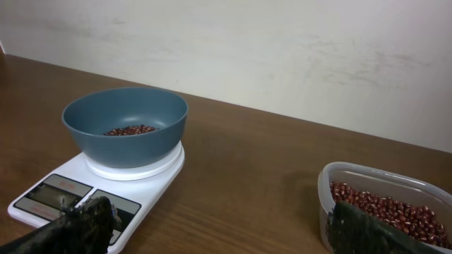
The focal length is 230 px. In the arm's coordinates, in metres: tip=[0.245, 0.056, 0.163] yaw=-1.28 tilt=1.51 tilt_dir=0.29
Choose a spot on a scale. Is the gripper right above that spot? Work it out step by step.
Scale: at (82, 180)
Spot straight below the gripper: below the picture
Gap right in the picture ~ -0.179 m
Gap up in the picture ~ 0.169 m
Picture right, in the arm's axes = (cos(yaw), sin(yaw)) = (cos(-1.28), sin(-1.28)) = (0.287, -0.958)
Picture up, in the arm's axes = (-sin(yaw), cos(yaw)) = (0.958, 0.287)
Move = gap right * picture right + gap up * picture up = -0.179 * (0.287, -0.958) + 0.169 * (0.958, 0.287) = (0.111, 0.220) m
Goal = tip + move = (0.245, 0.056) + (0.111, 0.220) = (0.356, 0.276) m
Distance to move = sqrt(0.111**2 + 0.220**2) = 0.246 m
Lined up (within 0.02 m)? 0.246 >= 0.02, so no
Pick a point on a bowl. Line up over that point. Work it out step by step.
Bowl: at (120, 108)
Spot straight below the gripper: below the picture
Gap right in the picture ~ -0.173 m
Gap up in the picture ~ 0.297 m
Picture right, in the arm's axes = (cos(yaw), sin(yaw)) = (cos(-1.28), sin(-1.28)) = (0.287, -0.958)
Picture up, in the arm's axes = (-sin(yaw), cos(yaw)) = (0.958, 0.287)
Move = gap right * picture right + gap up * picture up = -0.173 * (0.287, -0.958) + 0.297 * (0.958, 0.287) = (0.235, 0.251) m
Goal = tip + move = (0.245, 0.056) + (0.235, 0.251) = (0.480, 0.307) m
Distance to move = sqrt(0.235**2 + 0.251**2) = 0.344 m
Already lined up (within 0.02 m)? 0.344 >= 0.02, so no
